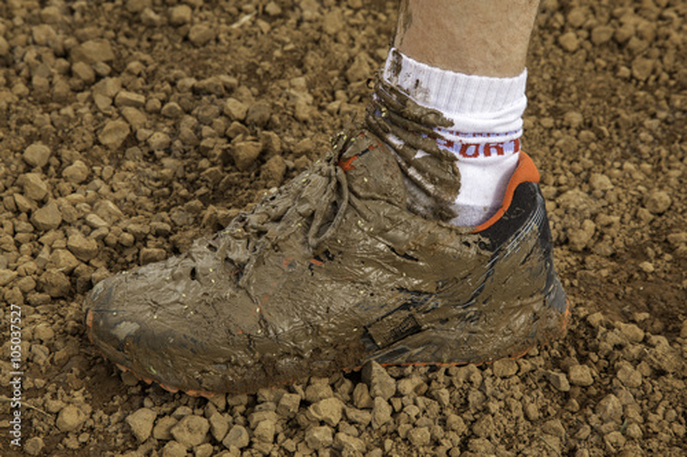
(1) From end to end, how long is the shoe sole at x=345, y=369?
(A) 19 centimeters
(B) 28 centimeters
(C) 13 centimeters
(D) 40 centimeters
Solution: (B)
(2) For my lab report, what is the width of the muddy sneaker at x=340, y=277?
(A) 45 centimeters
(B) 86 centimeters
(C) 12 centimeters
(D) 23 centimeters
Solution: (C)
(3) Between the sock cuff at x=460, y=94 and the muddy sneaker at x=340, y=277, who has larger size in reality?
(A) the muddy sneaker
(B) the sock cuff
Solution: (A)
